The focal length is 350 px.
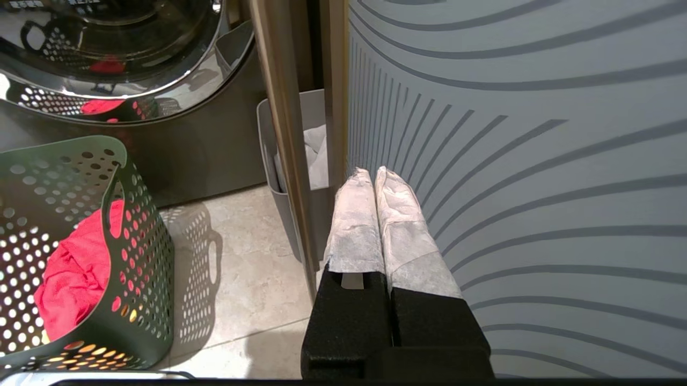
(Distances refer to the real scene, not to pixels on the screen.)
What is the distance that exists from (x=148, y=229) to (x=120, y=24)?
14.02 inches

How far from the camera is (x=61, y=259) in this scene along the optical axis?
655 mm

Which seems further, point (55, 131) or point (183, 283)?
point (183, 283)

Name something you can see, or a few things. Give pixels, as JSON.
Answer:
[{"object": "frosted glass door", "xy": [514, 161]}]

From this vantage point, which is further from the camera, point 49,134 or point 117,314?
point 49,134

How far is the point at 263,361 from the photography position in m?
0.687

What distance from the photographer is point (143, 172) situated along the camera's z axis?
78.0 centimetres

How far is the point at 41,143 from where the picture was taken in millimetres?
673

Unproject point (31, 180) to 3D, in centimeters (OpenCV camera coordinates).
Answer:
(-60.0, -2.4, 66.1)

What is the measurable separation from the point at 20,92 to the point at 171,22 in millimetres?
277

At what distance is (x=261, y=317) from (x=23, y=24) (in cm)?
63.9

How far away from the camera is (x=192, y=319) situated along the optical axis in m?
0.735

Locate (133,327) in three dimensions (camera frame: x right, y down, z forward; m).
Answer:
(-0.331, 0.211, 0.539)

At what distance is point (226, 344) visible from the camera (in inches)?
27.73

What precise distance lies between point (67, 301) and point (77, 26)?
1.534ft

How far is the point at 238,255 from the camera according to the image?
82.9 centimetres

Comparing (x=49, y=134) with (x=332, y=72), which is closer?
(x=332, y=72)

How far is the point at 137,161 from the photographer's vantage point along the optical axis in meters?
0.753
